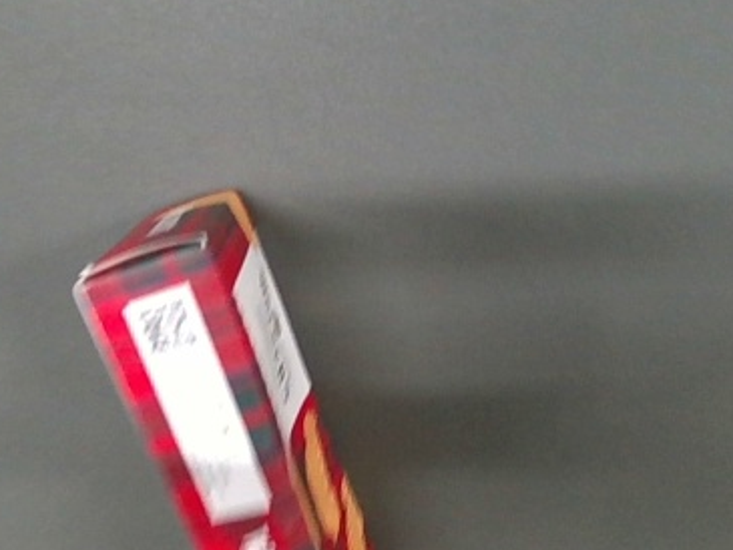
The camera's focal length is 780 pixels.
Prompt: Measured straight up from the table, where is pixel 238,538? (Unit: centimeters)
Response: 10.6 cm

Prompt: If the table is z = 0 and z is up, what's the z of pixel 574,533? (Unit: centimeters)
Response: 0.0 cm

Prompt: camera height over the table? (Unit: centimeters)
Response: 31.3 cm

